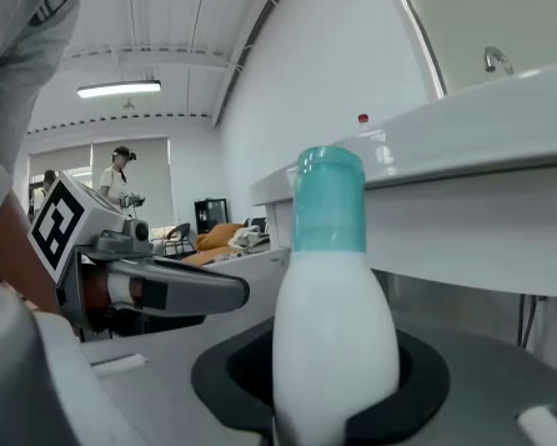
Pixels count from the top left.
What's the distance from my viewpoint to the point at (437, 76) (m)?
about 0.437 meters
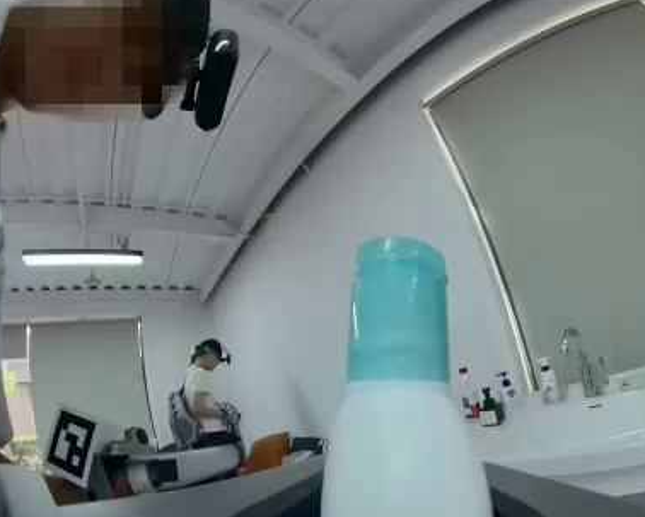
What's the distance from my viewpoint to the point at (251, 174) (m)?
about 2.285 meters
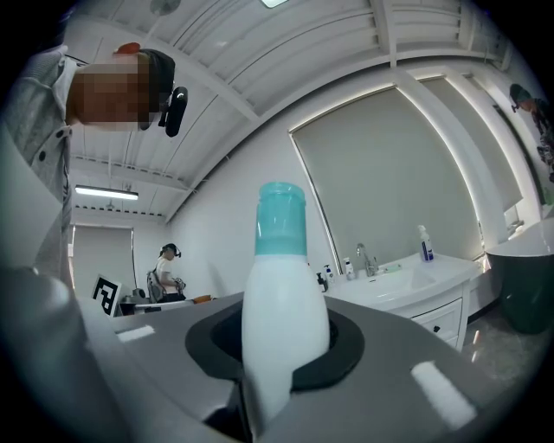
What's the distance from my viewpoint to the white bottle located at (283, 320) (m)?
about 0.048 meters
